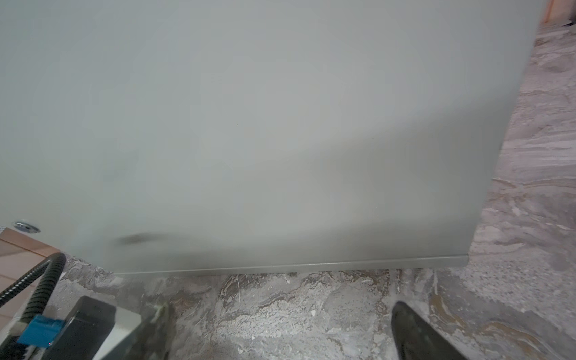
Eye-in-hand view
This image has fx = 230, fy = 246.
- Say how much deeper the point at column 356, row 180 sits than the point at column 439, row 129. Reply in plain English.
- The gap is 3 centimeters.
- I want the one farther from the camera, the point at column 502, row 349 or the point at column 171, row 129. Reply in plain English.
- The point at column 502, row 349 is deeper.
- Distance, the point at column 48, row 123 to the point at column 356, row 180? Reply in plain English.
- Around 20 centimeters, point to point.
- I'd like the distance from the camera to the point at column 48, row 123. Reply in plain English.
- Roughly 14 centimeters.
- How far off is the point at column 34, row 19 from the point at column 439, row 129? Reply in plain English.
- Just about 19 centimeters.
